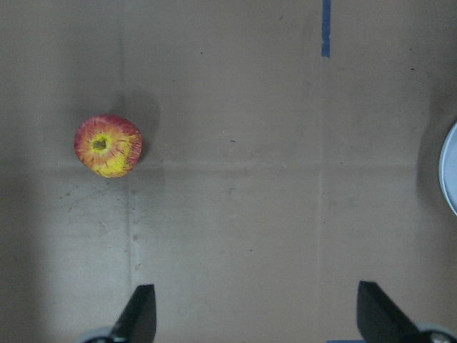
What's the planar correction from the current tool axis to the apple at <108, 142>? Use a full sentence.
To center the apple at <108, 142> on the tool axis, the gripper moves 5.6 inches to the left and 2.7 inches up.

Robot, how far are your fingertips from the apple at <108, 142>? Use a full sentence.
Measured at the fingertips, my distance to the apple at <108, 142> is 10.0 inches.

